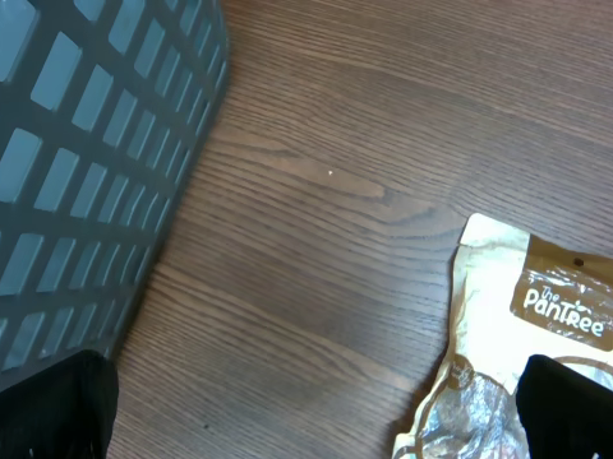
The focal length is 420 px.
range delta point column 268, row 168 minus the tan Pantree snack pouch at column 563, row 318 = 6 centimeters.
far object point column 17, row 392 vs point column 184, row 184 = Point column 184, row 184.
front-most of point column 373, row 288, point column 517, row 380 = Point column 517, row 380.
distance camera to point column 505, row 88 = 32 centimeters.
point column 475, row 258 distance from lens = 29 centimeters.
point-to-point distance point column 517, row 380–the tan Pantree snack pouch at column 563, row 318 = 5 centimeters.
